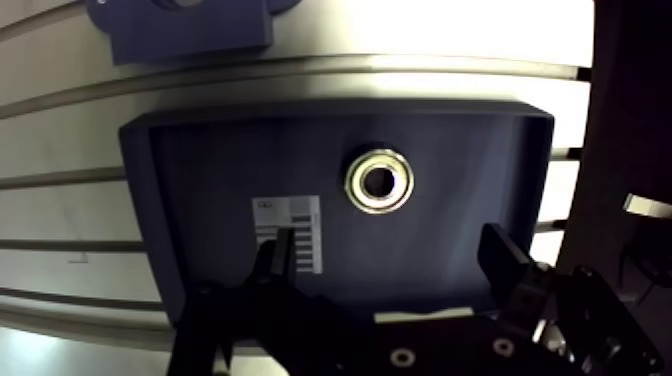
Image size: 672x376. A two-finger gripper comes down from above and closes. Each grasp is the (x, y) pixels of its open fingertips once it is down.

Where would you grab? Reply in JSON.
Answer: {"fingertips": [[327, 198], [424, 154]]}

